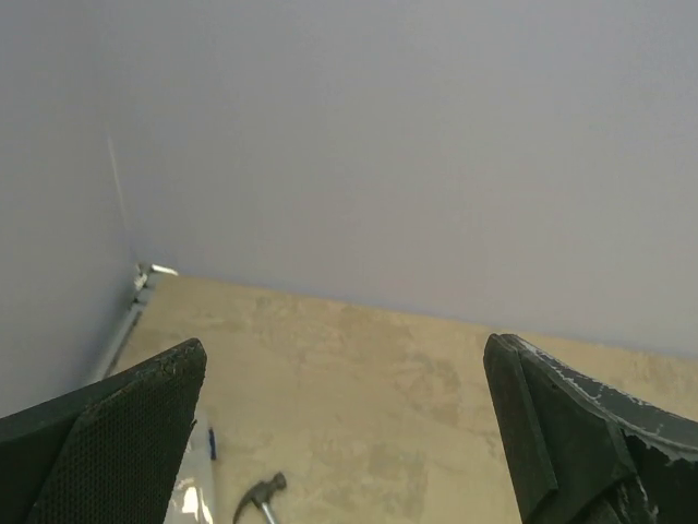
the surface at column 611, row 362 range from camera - 28.2 inches
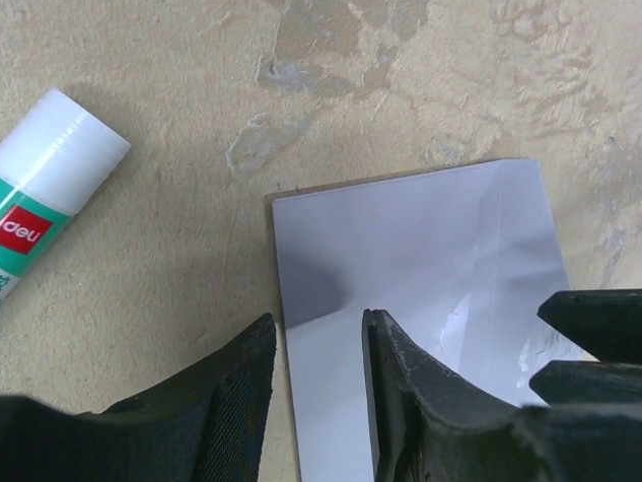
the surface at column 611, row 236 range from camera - 10.0 inches
